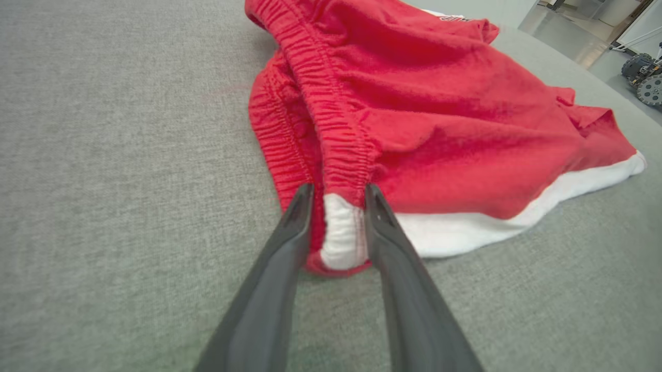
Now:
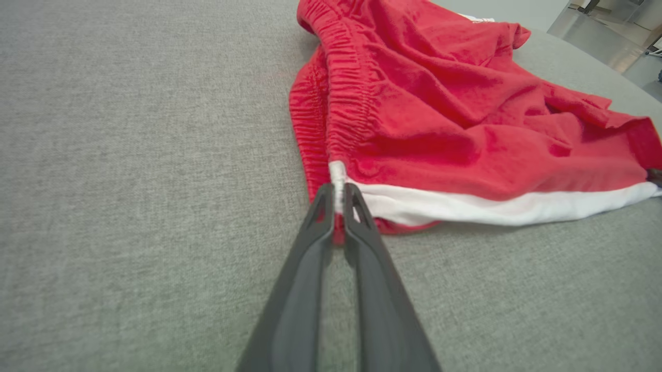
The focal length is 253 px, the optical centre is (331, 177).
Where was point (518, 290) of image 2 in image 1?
[482, 326]
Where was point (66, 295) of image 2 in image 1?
out of view
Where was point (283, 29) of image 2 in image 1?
[228, 26]
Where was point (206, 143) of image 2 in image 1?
[113, 170]
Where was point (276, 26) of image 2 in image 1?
[221, 23]
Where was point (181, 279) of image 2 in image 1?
[65, 354]
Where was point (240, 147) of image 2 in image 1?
[156, 173]
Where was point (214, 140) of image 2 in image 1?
[124, 165]
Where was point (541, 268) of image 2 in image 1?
[507, 297]
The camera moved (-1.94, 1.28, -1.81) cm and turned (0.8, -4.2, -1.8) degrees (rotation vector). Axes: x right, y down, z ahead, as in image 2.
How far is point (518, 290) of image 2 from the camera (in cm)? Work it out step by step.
Match in image 1: (482, 326)
Lens distortion: small
With the camera's turn undone = (482, 326) rotated by (-0.8, 4.2, 1.8) degrees = (505, 343)
Disparity in y = 343 − 290 = 53 px
Pixels from centre = 343 − 177 = 166 px
Depth = (focal length × move down − pixels from centre × move ahead) / disparity = (253 × 1.28 − 166 × (-1.81)) / 53 = (323.84 − (-300.46)) / 53 = 624.3 / 53 = 11.8 cm
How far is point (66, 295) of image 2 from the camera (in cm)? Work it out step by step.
Match in image 1: out of view, so can't triangulate
Depth by eye ≈ 7.9 cm
